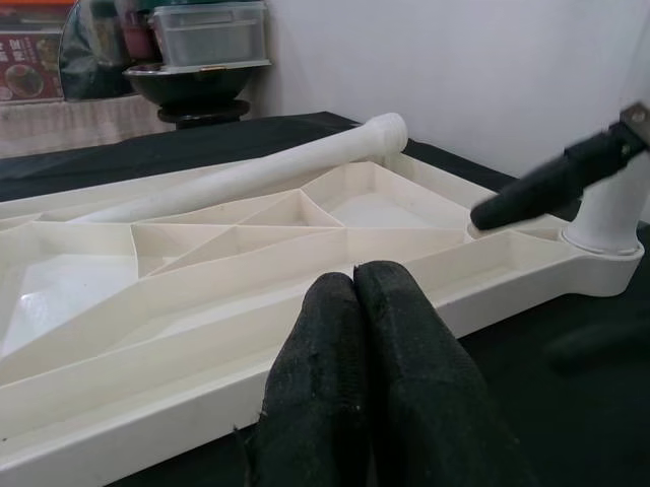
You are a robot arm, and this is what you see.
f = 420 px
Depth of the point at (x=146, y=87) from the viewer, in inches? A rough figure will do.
Approx. 38 in
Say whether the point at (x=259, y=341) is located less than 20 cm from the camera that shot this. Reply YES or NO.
NO
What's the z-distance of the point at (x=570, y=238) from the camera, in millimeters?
Approx. 308 mm
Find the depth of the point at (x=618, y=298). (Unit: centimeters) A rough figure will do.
Approx. 29 cm
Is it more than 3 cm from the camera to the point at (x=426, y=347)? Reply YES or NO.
YES
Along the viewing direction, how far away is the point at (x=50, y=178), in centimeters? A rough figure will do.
Approx. 56 cm
